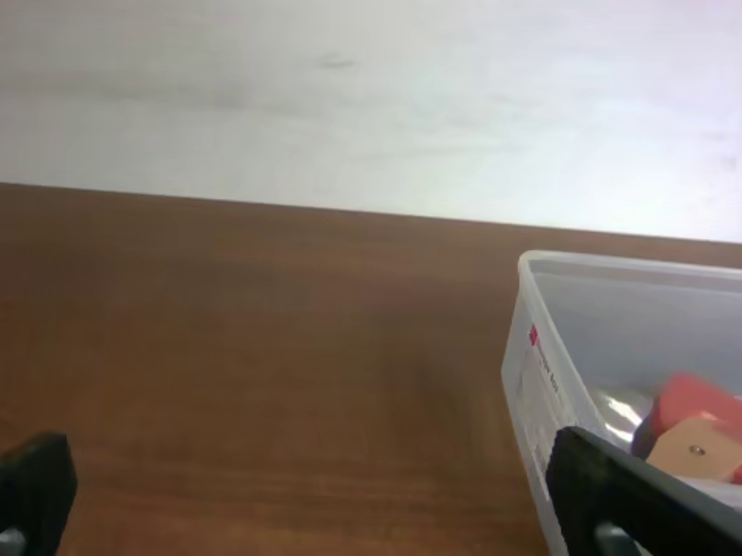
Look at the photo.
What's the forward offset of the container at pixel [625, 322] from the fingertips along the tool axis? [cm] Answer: roughly 22.6 cm
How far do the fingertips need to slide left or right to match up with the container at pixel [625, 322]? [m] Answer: 0.214 m right
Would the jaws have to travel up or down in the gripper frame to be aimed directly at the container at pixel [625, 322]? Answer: down
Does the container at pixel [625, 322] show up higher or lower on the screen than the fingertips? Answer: higher
